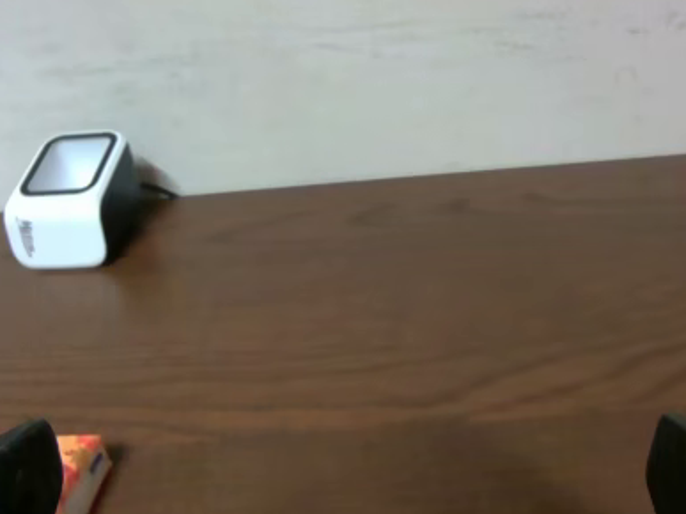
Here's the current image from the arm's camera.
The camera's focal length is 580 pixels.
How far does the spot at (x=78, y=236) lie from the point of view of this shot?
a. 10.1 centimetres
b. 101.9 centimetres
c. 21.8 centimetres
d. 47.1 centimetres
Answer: d
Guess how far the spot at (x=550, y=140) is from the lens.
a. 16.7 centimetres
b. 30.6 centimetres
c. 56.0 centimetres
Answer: c
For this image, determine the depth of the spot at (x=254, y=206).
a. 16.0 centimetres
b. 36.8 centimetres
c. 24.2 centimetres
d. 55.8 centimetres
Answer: d
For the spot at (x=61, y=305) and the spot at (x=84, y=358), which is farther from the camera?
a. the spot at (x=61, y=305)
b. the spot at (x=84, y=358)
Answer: a
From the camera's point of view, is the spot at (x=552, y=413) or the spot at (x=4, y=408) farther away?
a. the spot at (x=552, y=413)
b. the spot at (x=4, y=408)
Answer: b
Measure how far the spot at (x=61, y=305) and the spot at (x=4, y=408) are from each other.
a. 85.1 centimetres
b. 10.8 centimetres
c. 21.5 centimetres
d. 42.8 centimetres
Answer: b
